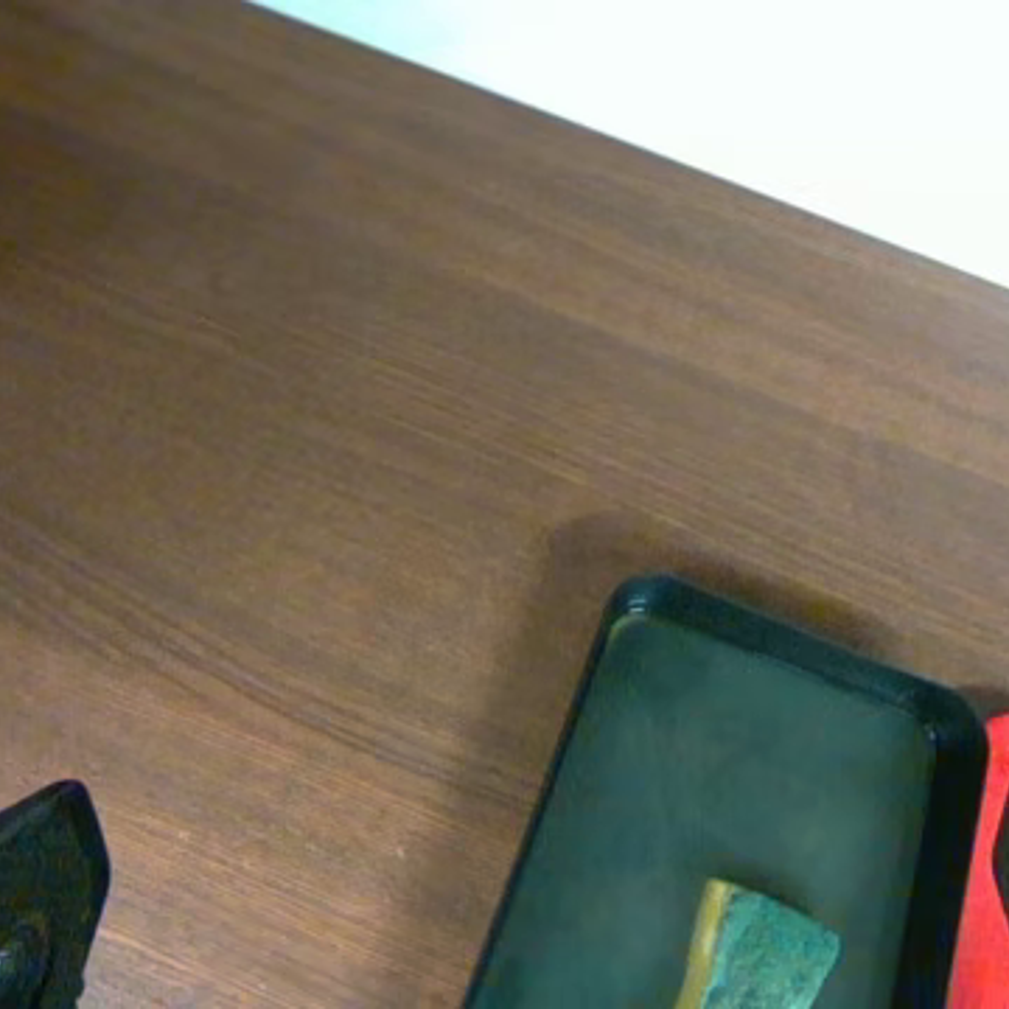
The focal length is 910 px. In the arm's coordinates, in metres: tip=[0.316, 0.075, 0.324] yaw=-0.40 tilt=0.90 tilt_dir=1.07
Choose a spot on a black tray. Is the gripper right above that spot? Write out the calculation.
Black tray: at (769, 766)
Spot straight below the gripper: (459, 906)
Offset right in the image ~ 0.145 m
Offset up in the image ~ 0.063 m
Image right, in the arm's axes = (cos(yaw), sin(yaw)) = (cos(-0.40), sin(-0.40)) = (0.921, -0.389)
Image up, in the arm's axes = (-sin(yaw), cos(yaw)) = (0.389, 0.921)
Move = offset right * image right + offset up * image up = 0.145 * (0.921, -0.389) + 0.063 * (0.389, 0.921) = (0.158, 0.002) m
Goal = tip + move = (0.316, 0.075) + (0.158, 0.002) = (0.474, 0.077) m
Distance to move = sqrt(0.158**2 + 0.002**2) = 0.158 m
Lined up (within 0.02 m)? 0.158 >= 0.02, so no
